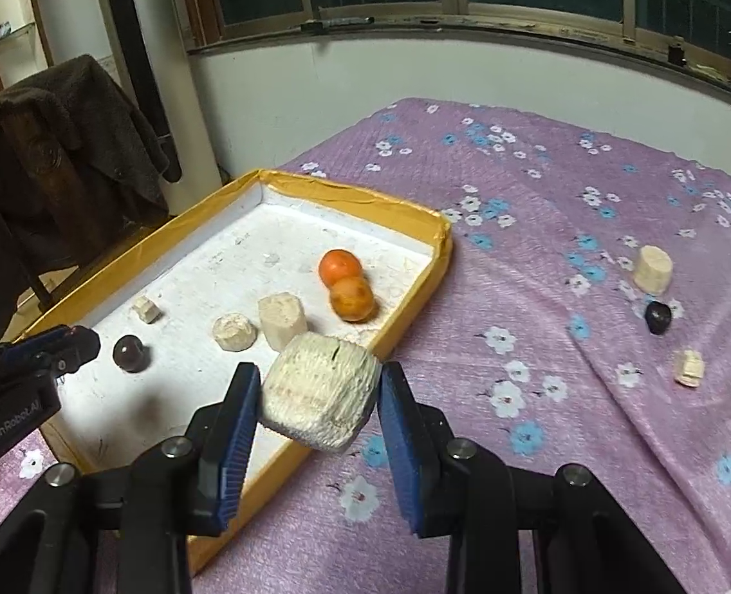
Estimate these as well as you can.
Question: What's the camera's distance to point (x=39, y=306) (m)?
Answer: 0.715 meters

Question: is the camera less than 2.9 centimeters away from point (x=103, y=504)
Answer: Nope

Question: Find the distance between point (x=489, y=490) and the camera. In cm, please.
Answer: 6.8 centimeters

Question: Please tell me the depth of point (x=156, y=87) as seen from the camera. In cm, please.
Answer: 136.1 centimeters

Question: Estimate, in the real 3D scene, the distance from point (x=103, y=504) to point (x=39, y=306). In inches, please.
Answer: 38.4 inches

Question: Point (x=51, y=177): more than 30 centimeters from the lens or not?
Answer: Yep

